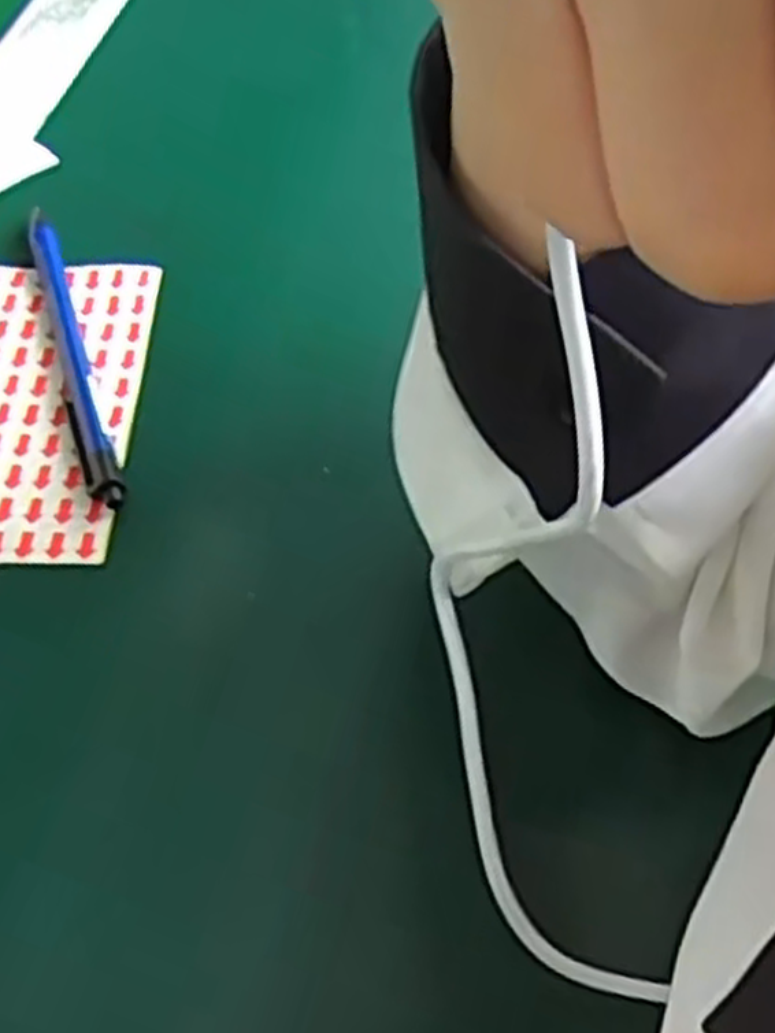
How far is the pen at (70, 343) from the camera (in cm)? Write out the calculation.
Edge pixels: (31, 215), (112, 511)
Physical span across the line of sight ≈ 10.3 cm
Span in pixels = √((112 - 31)² + (511 - 215)²) = 307 px
Focal length ≈ 1100 px
Depth = focal length × physical span / span in pixels = 1100 × 10.3 / 307 = 36.9 cm
